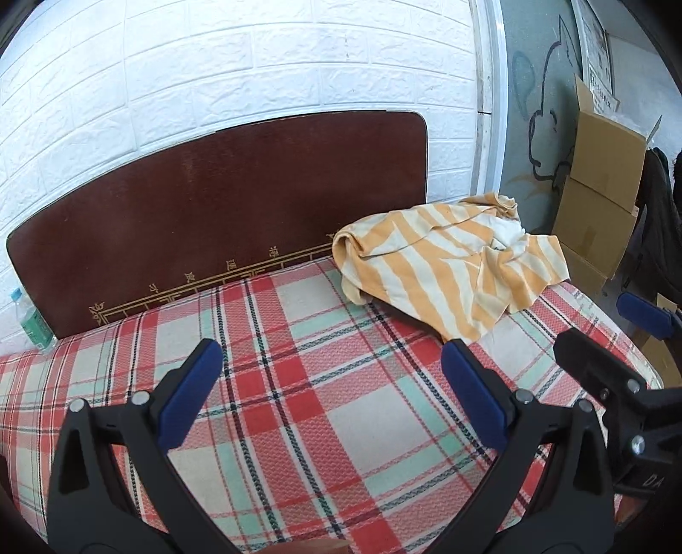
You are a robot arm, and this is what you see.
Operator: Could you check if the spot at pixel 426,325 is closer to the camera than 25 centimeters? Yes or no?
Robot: No.
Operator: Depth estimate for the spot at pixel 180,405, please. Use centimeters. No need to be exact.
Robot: 7 centimeters.
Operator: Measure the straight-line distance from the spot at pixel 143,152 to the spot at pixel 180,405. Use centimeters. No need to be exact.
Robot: 40 centimeters.
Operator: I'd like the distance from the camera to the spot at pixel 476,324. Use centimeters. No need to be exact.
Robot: 32 centimeters.
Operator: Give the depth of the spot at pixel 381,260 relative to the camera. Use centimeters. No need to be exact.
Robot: 34 centimeters.
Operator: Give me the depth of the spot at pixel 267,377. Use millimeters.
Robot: 308 millimeters.
